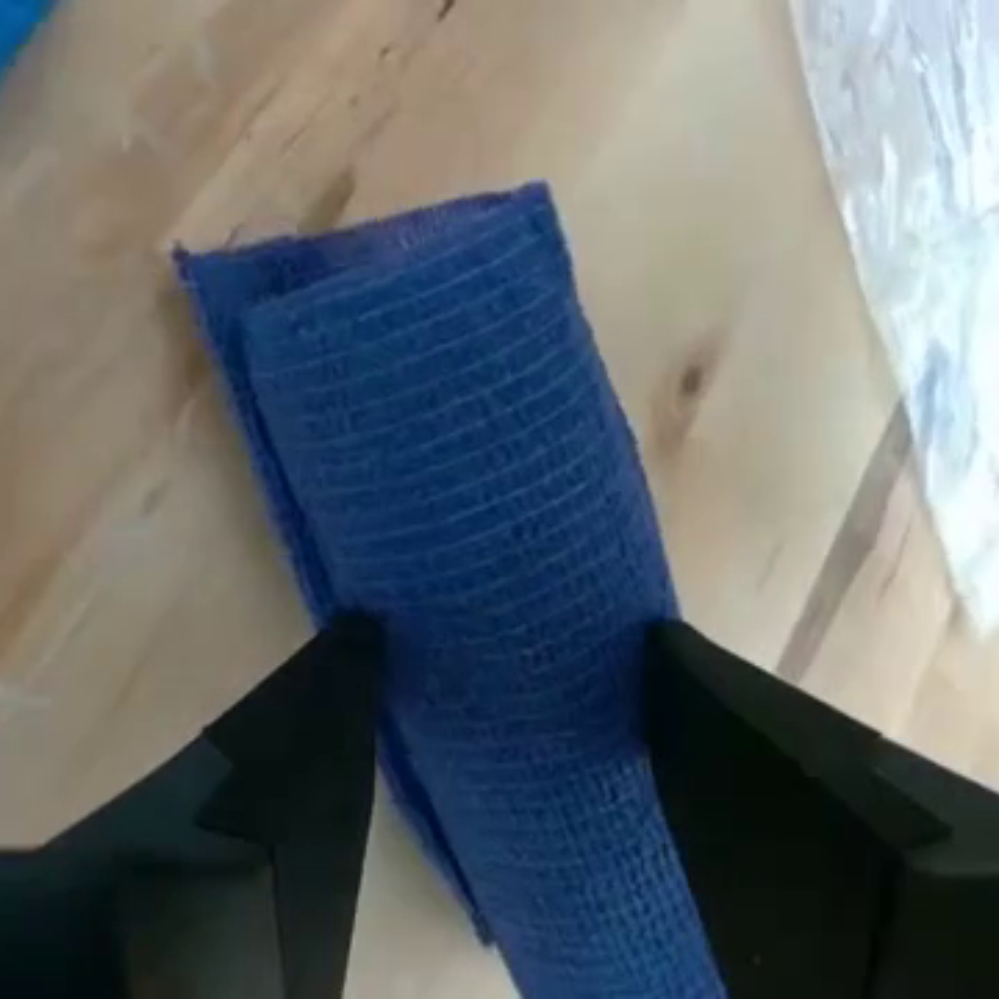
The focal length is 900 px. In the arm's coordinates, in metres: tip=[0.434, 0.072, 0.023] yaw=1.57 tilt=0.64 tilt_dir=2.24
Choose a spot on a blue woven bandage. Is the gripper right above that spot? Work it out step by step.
Blue woven bandage: pixel (478, 692)
Where the gripper would land: (512, 655)
Error right in the image ~ -0.005 m
Error up in the image ~ -0.004 m
Image right, in the arm's axes = (cos(yaw), sin(yaw)) = (cos(1.57), sin(1.57)) = (0.001, 1.000)
Image up, in the arm's axes = (-sin(yaw), cos(yaw)) = (-1.000, 0.001)
Move = error right * image right + error up * image up = -0.005 * (0.001, 1.000) + (-0.004) * (-1.000, 0.001) = (0.004, -0.005) m
Target = tip + move = (0.434, 0.072) + (0.004, -0.005) = (0.438, 0.067) m
Distance to move = sqrt(0.004**2 + (-0.005)**2) = 0.006 m
Lined up (within 0.02 m)? 0.006 < 0.02, so yes
